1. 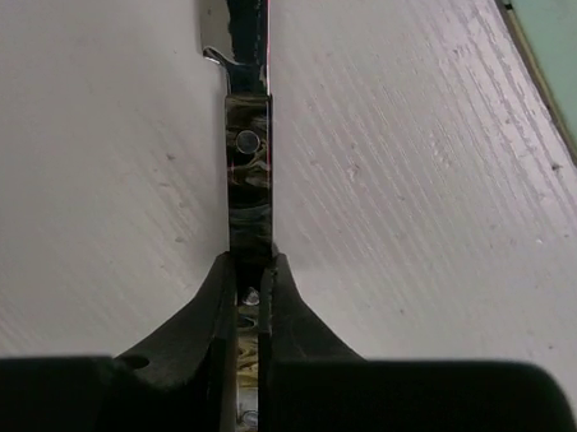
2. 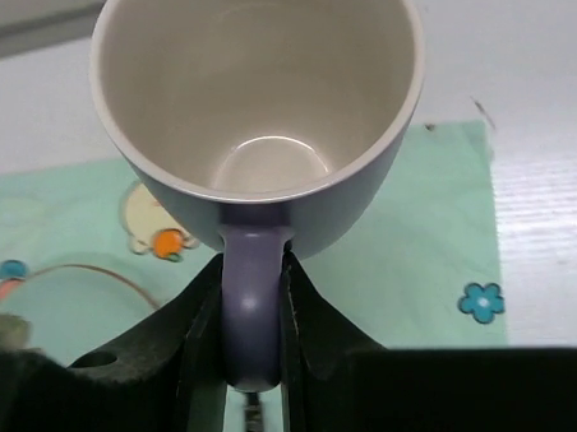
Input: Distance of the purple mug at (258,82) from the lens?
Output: The camera is 7 inches from the purple mug at (258,82).
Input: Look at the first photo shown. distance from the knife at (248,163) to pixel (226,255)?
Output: They're about 1 inch apart.
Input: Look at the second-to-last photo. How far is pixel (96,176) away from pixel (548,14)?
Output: About 5 inches.
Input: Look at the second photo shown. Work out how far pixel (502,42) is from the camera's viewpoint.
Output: It's 13 inches away.
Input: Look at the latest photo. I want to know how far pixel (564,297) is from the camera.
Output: Approximately 11 inches.
